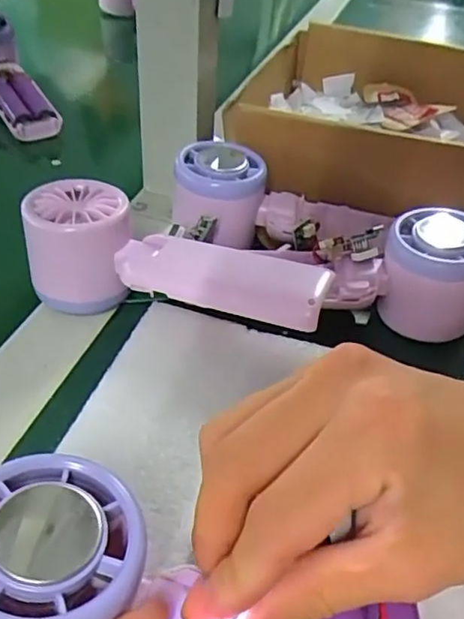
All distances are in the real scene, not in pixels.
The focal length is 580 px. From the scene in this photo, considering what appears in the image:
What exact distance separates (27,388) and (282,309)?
0.129m

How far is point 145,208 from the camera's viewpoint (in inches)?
16.05

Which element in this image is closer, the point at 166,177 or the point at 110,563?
the point at 110,563

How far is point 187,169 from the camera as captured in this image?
1.119 feet

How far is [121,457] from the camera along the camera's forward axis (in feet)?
0.803

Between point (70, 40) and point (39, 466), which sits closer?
point (39, 466)

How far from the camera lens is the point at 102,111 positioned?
161.9 cm

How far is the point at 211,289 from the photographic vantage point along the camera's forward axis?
0.916 feet

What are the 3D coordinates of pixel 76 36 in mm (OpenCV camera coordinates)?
(-348, -608, 1326)

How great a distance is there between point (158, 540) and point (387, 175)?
0.262m

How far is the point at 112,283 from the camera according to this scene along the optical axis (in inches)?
12.25

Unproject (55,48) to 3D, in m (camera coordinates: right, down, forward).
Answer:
(-0.412, -0.608, 1.386)

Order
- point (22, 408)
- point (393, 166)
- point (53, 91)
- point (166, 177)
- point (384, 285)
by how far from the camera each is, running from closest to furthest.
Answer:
1. point (22, 408)
2. point (384, 285)
3. point (393, 166)
4. point (166, 177)
5. point (53, 91)

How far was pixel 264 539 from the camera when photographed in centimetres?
15.2

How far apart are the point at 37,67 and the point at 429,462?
1.577 metres

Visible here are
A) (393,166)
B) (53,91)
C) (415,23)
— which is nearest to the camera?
(393,166)

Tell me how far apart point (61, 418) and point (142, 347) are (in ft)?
0.168

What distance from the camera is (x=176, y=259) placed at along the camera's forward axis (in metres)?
0.300

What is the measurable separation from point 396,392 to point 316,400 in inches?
0.88

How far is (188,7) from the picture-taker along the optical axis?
0.339 meters

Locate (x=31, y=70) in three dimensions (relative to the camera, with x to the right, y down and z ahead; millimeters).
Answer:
(-508, -601, 1499)

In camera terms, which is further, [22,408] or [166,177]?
[166,177]

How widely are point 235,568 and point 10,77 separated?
477 mm
